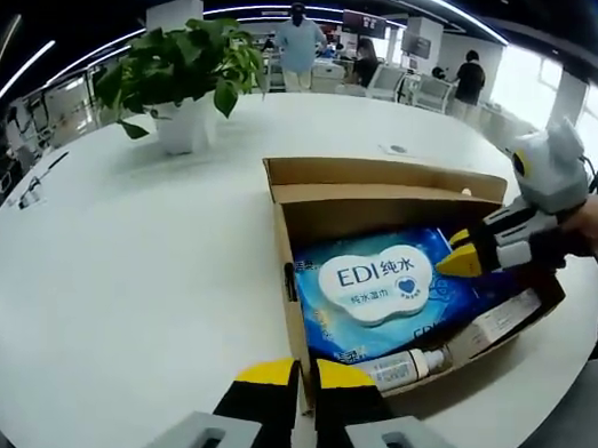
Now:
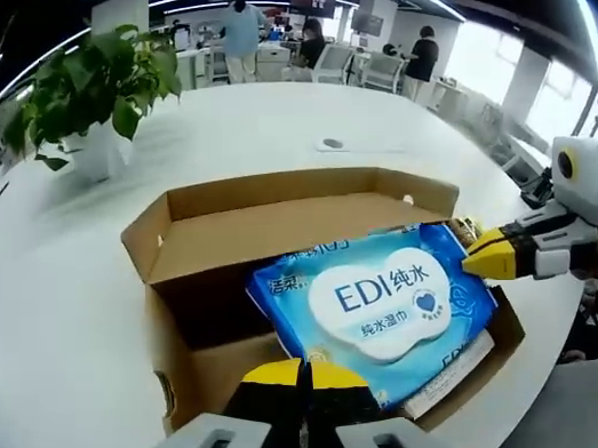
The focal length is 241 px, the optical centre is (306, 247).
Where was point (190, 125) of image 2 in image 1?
[267, 120]
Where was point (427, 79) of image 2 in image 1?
[474, 103]
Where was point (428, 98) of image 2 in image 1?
[476, 122]
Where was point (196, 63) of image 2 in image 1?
hidden
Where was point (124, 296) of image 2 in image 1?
[213, 241]
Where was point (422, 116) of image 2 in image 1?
[471, 135]
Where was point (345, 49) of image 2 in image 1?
[397, 70]
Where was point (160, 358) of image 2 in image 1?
[288, 257]
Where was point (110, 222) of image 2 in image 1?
[196, 185]
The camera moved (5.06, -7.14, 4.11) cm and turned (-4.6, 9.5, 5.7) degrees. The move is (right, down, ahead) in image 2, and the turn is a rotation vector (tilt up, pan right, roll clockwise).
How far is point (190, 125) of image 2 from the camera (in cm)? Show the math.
Match in image 1: (267, 120)
Lens distortion: too large to triangulate
Depth ≈ 48.4 cm
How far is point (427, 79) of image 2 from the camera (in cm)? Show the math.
Match in image 1: (474, 103)
Lens distortion: too large to triangulate
Depth ≈ 239.2 cm
